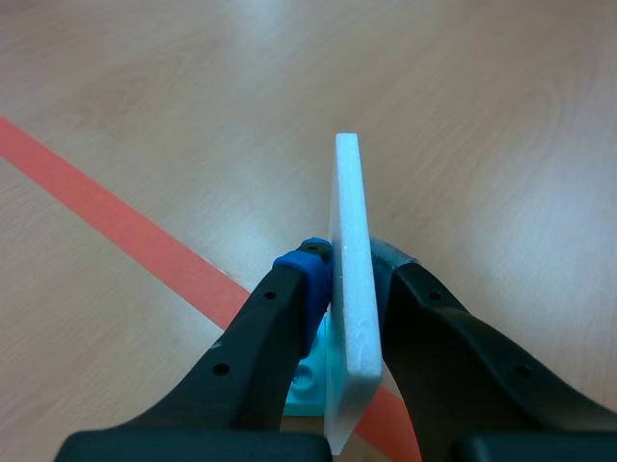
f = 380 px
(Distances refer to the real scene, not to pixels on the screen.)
(1) I want to know how far pixel (155, 87) is from pixel (174, 323).
Solution: 16.7 cm
(2) Find the real distance, not the image one, between pixel (222, 52) and pixel (488, 365).
Solution: 27.1 cm
(3) How much is the distance from pixel (119, 285) to pixel (81, 378)?
Solution: 4.0 cm
(4) Which is at a greater distance from the camera, pixel (253, 446) or pixel (155, 87)?
Solution: Pixel (155, 87)
(5) Going by depth from the camera, is pixel (222, 52) the nearer one relative to pixel (119, 285)? Return a boolean.
Solution: False
(6) Which one is closer to the lens, pixel (488, 365) or pixel (174, 323), in this image?
Solution: Pixel (488, 365)
(7) Depth of pixel (81, 378) from the viewer?
Solution: 14.5 cm
